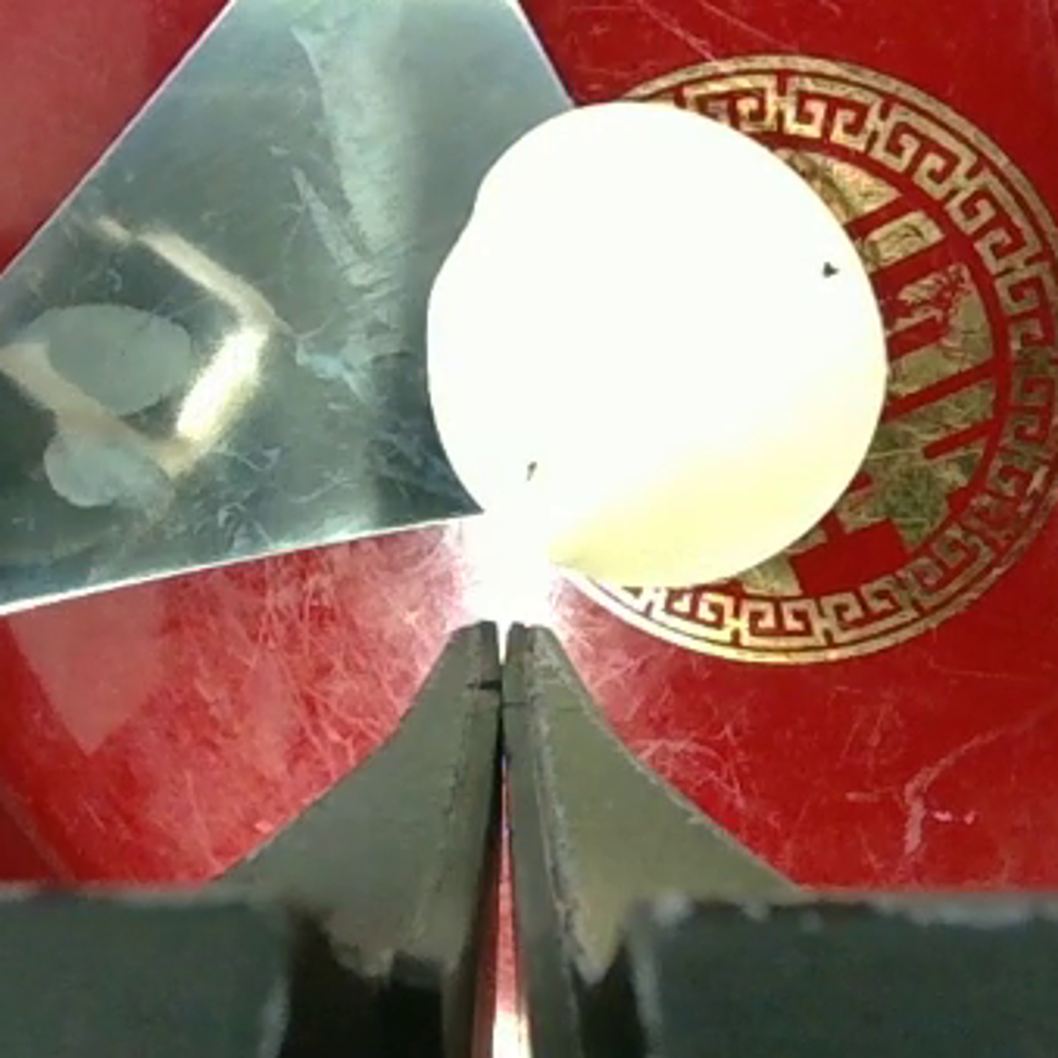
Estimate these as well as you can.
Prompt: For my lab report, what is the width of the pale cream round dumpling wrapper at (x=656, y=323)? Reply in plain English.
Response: The pale cream round dumpling wrapper at (x=656, y=323): about 2.0 in.

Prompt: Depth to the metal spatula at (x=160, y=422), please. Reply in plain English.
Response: 6.7 in.

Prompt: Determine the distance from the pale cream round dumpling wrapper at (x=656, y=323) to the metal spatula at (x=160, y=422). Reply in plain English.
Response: 2.6 in or so.

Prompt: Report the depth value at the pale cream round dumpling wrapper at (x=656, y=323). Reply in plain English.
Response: I'd estimate 5.8 in.

